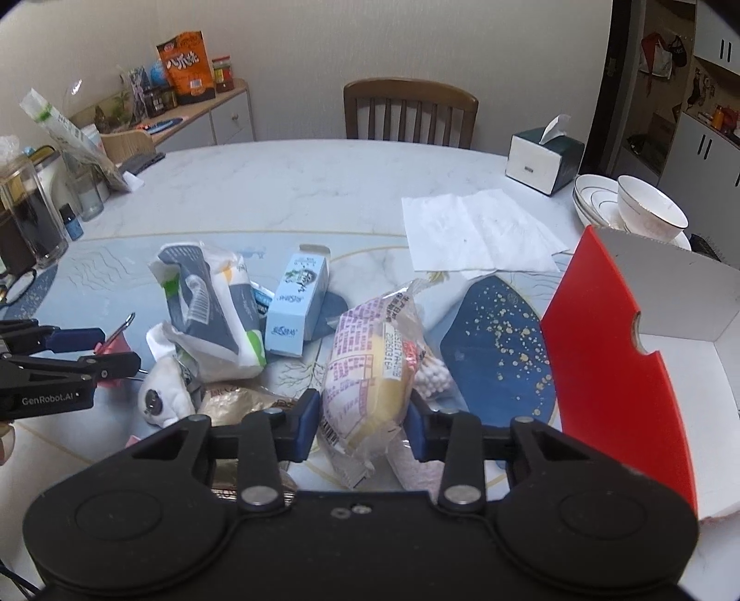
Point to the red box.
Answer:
(615, 370)

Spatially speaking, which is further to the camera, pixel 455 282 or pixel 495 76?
pixel 495 76

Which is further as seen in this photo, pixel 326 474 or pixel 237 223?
pixel 237 223

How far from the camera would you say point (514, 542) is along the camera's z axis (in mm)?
42

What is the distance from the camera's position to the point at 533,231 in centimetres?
35.4

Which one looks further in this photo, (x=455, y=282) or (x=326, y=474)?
(x=455, y=282)

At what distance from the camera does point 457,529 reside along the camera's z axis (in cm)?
4.8

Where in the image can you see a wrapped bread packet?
(370, 370)

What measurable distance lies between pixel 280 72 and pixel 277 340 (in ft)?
4.093

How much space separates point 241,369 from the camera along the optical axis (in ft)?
0.671

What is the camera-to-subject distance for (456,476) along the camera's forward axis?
0.209 ft

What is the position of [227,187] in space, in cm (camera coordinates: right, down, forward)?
(-17.5, -17.1, 40.9)

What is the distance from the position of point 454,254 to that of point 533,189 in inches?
9.18

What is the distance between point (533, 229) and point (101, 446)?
0.475 metres

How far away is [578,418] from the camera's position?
0.587 feet

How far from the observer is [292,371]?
22.8 centimetres

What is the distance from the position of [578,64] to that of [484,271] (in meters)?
1.064

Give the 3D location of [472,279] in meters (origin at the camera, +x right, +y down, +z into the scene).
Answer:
(0.101, -0.035, 0.297)

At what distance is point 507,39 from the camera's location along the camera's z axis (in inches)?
30.85
